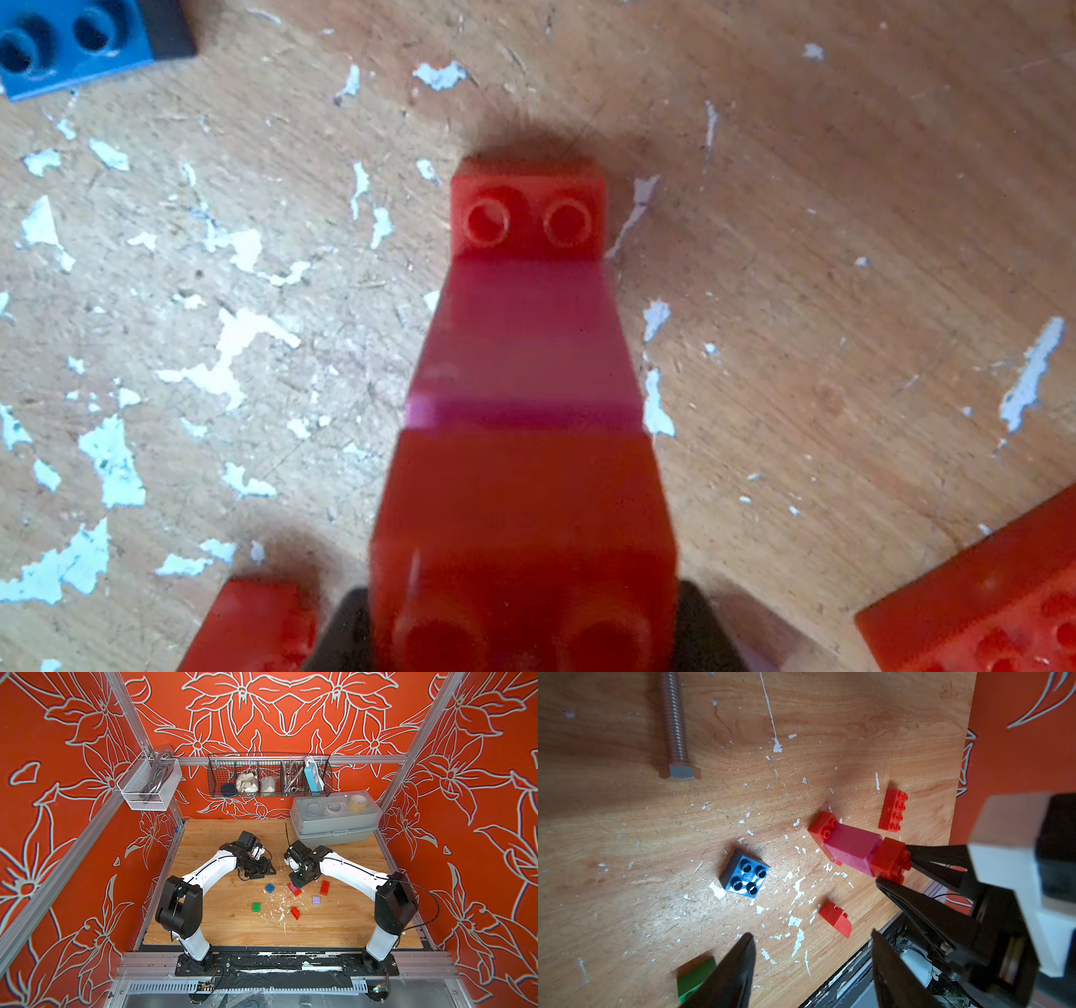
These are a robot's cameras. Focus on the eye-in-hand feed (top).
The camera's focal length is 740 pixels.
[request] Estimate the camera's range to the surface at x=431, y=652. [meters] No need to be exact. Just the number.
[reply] 0.07
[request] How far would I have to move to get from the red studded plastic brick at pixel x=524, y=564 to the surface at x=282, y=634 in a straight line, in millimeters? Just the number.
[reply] 140
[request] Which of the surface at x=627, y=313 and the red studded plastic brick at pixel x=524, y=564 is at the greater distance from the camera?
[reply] surface at x=627, y=313
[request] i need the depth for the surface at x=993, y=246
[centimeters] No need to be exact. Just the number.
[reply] 17
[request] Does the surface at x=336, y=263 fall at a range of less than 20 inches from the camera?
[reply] Yes.
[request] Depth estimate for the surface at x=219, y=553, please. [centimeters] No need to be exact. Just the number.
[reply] 20
